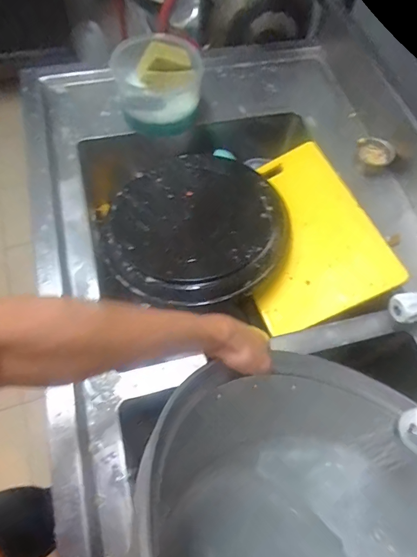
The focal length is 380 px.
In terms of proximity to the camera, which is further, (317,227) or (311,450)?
(317,227)

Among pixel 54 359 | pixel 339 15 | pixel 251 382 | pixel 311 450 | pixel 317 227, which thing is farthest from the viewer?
pixel 339 15

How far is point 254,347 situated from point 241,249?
0.229 metres

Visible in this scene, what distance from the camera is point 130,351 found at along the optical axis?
13.76 inches

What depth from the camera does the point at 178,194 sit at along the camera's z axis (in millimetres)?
707

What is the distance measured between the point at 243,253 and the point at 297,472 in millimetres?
331

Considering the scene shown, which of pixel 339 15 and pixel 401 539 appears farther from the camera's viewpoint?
pixel 339 15

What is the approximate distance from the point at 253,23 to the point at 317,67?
186 mm

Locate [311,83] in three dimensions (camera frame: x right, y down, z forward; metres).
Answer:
(0.244, -0.461, 0.906)

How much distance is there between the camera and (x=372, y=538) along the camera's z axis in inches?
19.79

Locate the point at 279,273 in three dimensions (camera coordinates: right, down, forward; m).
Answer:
(0.128, -0.008, 0.692)

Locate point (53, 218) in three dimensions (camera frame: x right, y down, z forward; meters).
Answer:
(-0.276, -0.106, 0.682)

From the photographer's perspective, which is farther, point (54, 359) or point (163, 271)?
point (163, 271)

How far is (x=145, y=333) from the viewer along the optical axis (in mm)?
343

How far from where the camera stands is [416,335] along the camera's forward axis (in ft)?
2.126

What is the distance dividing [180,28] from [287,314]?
82.4 centimetres

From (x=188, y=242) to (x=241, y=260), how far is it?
0.096 m

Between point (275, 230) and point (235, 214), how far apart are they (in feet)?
0.253

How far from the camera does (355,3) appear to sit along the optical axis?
89.9 centimetres

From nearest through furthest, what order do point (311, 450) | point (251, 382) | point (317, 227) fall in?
1. point (251, 382)
2. point (311, 450)
3. point (317, 227)

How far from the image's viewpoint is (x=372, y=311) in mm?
654

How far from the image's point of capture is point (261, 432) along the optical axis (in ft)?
1.775

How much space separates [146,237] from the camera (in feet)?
2.145
